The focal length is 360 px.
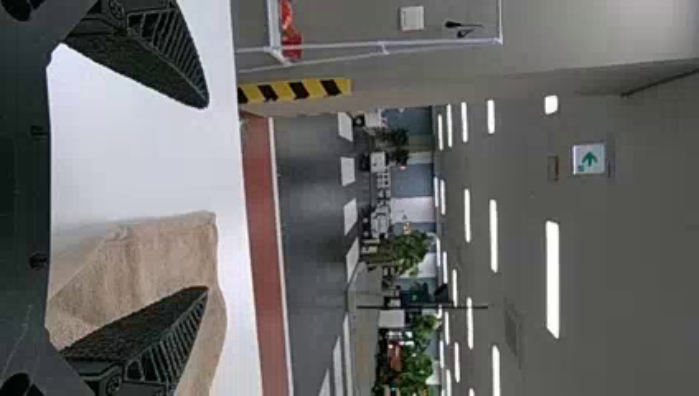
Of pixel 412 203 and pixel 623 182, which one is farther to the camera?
pixel 412 203

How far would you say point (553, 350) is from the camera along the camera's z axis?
156.22 inches

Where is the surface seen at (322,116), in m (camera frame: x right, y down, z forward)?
(-0.403, -1.183, 5.273)

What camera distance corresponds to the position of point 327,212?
5.316 m

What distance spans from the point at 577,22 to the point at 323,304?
410.1 cm

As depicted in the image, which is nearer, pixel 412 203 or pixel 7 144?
pixel 7 144

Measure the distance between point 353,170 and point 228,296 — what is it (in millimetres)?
7830

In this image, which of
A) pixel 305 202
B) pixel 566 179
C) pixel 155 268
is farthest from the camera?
pixel 305 202

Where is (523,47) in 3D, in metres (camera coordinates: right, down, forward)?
(0.921, -0.793, 1.879)

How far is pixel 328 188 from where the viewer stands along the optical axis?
17.988ft

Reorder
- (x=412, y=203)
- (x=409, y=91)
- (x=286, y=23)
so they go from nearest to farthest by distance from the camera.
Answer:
(x=286, y=23) → (x=409, y=91) → (x=412, y=203)

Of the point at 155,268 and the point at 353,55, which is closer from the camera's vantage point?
the point at 155,268

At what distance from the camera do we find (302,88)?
208.3 cm

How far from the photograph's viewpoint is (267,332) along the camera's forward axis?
9.269 ft

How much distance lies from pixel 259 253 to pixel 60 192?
255.9 centimetres

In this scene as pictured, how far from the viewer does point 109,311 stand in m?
0.286

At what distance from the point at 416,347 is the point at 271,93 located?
31.316 feet

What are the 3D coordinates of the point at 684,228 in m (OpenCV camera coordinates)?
(1.972, 0.188, 2.080)

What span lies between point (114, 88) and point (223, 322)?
28.9 cm

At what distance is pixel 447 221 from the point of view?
871.5 centimetres

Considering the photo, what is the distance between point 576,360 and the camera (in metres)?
3.439

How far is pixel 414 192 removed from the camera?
9732 mm

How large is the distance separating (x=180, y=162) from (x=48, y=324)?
0.219 meters
